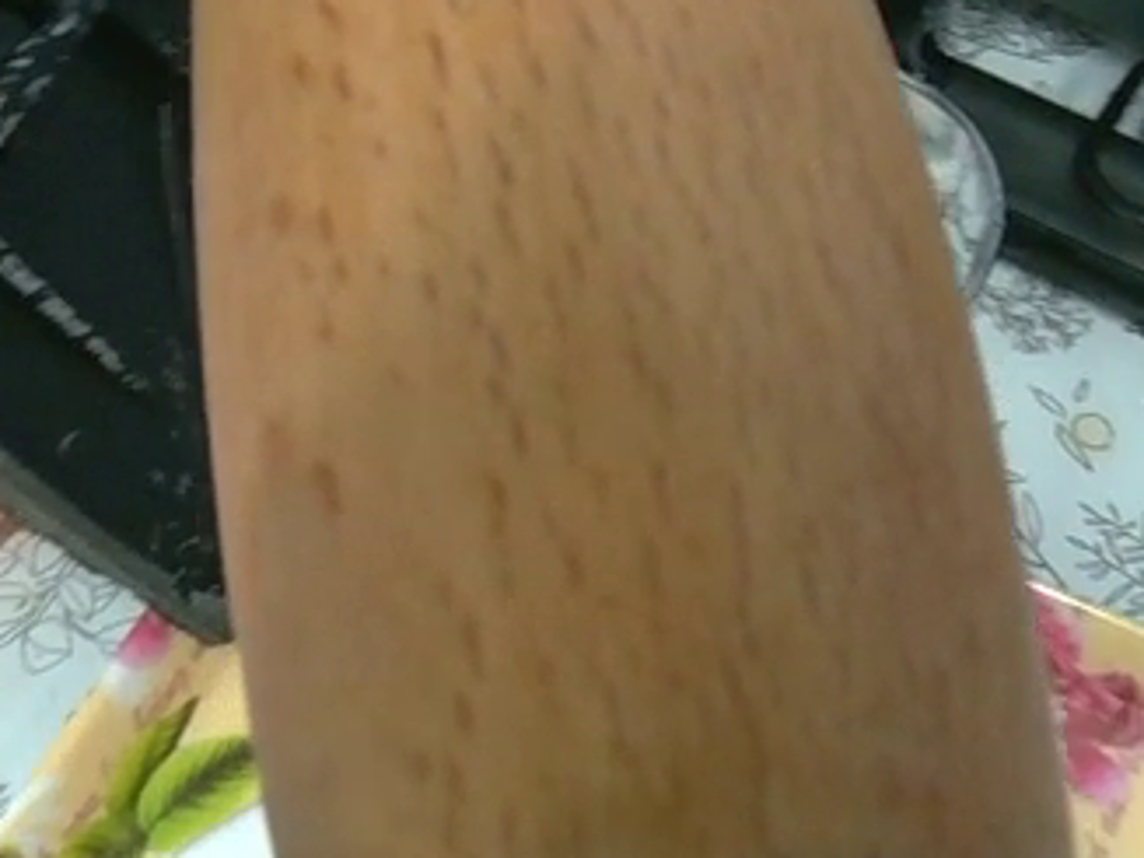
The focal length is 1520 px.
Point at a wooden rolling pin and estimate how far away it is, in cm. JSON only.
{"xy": [627, 572], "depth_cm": 6.6}
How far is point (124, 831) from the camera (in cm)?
23.5
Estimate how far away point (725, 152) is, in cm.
7.3
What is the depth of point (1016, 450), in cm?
27.0
